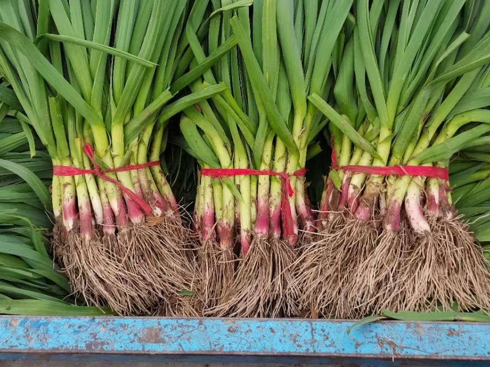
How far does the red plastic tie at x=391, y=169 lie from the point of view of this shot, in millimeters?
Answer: Around 994 millimeters.
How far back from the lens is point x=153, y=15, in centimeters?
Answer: Around 99.8 centimeters.
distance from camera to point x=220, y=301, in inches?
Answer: Around 39.2 inches.
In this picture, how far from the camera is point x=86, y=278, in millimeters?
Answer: Around 988 millimeters.
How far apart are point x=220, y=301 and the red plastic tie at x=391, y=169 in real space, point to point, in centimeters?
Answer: Around 30.0 centimeters.
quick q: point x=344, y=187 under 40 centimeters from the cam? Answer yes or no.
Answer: No.
